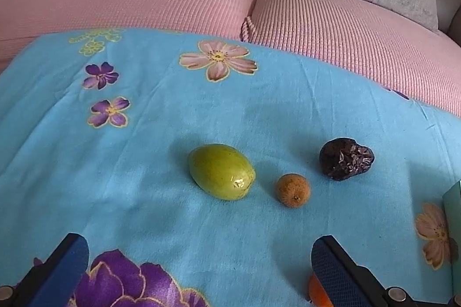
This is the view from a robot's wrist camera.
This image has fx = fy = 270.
> Would you mind estimating how wide the green fruit at (222,171) is? [m] Return JSON.
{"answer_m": 0.050}
> How far is the small brown fruit at (293,190) from the dark wrinkled date at (346,159)? [m] Return JSON.
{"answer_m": 0.052}
> Report the depth value at the green fruit at (222,171). [m] Return JSON.
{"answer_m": 0.184}
